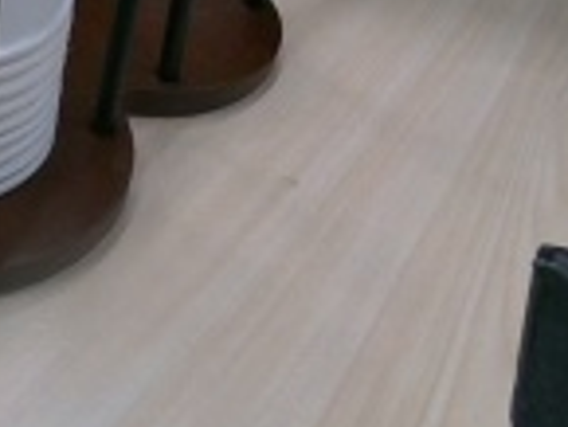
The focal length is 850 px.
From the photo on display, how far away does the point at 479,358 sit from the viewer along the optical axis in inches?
9.50

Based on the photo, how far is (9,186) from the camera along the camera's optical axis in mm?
215

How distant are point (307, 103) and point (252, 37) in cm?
3.1

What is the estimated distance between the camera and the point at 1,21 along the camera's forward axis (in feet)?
0.590

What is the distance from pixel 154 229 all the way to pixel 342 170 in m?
0.073

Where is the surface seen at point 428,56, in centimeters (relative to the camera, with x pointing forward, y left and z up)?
(35.1, -5.4, 6.1)

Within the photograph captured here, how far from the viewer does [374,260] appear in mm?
257

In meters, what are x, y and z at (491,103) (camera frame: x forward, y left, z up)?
(0.339, -0.075, 0.041)

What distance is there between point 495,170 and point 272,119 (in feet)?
0.255

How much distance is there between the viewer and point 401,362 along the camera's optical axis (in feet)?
0.761

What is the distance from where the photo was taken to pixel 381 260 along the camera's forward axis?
25.8 cm

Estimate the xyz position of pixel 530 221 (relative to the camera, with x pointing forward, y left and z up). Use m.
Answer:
(0.292, -0.076, -0.003)

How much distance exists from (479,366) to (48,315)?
11.5cm

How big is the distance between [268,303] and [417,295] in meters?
0.045

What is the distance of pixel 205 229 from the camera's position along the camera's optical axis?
24.6 cm

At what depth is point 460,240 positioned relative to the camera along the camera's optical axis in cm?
27.5

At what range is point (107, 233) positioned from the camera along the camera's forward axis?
0.765 feet
